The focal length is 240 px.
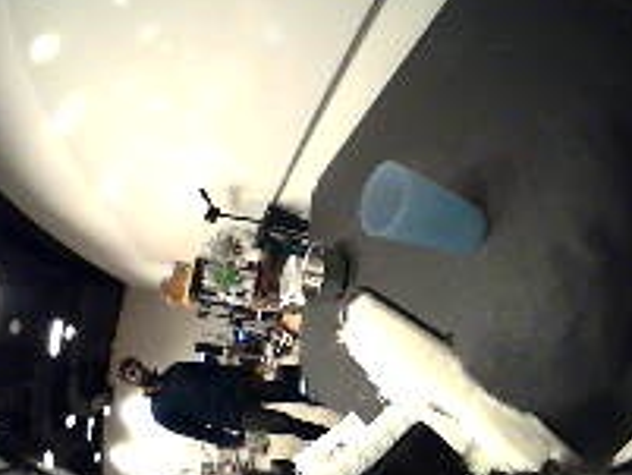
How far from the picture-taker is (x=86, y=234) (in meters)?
2.073

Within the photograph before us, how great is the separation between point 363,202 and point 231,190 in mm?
1104

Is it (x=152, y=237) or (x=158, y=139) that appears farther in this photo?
(x=152, y=237)

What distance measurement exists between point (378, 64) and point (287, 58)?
0.271 meters

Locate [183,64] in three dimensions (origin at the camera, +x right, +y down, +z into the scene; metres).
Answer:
(-0.415, -0.566, 0.593)

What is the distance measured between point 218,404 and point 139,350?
16.785 ft

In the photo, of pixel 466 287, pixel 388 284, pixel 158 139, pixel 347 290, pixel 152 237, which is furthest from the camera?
pixel 152 237

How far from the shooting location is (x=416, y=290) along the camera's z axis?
0.433 meters

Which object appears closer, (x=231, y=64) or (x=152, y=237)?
(x=231, y=64)

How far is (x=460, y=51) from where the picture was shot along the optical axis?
37.1 centimetres

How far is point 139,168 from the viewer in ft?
3.526

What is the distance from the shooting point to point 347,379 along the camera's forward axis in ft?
1.817

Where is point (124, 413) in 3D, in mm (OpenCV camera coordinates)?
(-4192, 4111, 3582)

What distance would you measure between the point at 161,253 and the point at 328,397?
248.0 centimetres

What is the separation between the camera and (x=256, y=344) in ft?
14.782

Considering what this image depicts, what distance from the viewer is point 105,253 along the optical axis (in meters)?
2.657

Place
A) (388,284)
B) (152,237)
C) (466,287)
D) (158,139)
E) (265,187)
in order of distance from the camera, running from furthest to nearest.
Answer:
1. (152,237)
2. (265,187)
3. (158,139)
4. (388,284)
5. (466,287)

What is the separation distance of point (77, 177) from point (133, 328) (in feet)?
16.899

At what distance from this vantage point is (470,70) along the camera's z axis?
35.2cm

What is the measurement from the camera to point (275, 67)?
631mm

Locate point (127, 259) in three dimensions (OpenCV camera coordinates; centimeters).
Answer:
(-264.9, 33.6, 277.4)

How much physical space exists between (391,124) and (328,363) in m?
0.699

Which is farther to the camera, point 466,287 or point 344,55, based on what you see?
point 344,55
